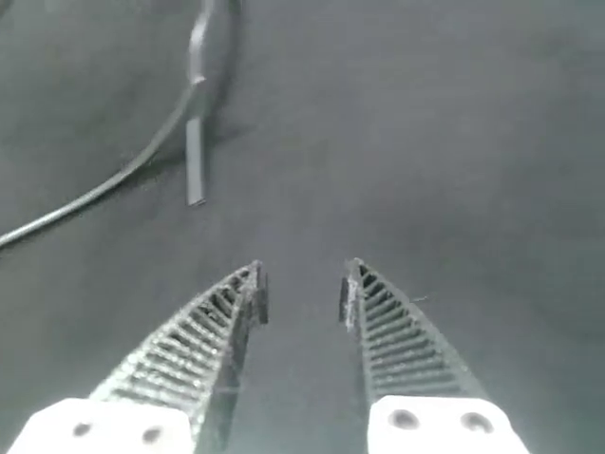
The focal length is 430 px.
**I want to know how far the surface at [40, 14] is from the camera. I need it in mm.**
199mm

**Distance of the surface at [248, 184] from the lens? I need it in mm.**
199mm

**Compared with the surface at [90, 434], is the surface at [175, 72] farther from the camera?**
yes

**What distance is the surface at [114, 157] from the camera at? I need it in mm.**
196mm

